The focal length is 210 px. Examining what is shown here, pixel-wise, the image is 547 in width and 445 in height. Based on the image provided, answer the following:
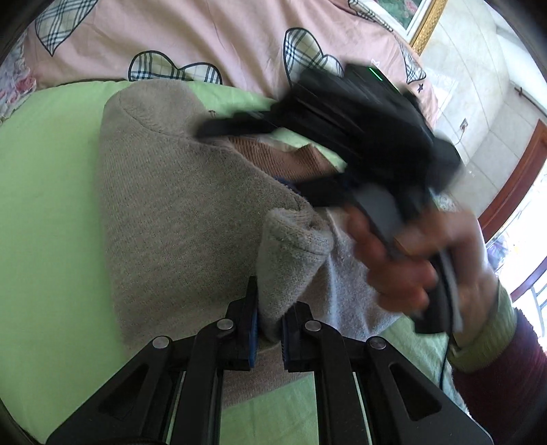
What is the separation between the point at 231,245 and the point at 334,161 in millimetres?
291

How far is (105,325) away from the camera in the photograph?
9.7 cm

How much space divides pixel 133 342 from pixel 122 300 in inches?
1.16

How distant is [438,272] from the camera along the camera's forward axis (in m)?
0.091

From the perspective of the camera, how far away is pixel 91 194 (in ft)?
0.440

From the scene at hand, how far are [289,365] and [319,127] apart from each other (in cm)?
11.9

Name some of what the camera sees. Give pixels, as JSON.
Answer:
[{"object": "beige sweater", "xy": [177, 212]}, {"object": "green sheet", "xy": [44, 205]}]

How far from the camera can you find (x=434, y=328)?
0.280 ft

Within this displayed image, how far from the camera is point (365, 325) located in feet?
0.614

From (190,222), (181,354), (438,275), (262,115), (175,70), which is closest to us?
(181,354)

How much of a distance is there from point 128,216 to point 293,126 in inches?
5.37

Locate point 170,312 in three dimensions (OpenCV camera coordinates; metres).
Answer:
(-0.067, 0.054, 0.122)

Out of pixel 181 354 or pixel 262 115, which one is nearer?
pixel 181 354

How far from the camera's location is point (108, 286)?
0.113 metres

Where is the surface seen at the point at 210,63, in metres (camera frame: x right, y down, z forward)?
(-0.125, -0.349, 0.327)

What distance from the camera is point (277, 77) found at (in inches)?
15.48

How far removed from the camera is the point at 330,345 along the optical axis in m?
0.065

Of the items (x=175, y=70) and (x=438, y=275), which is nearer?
(x=438, y=275)
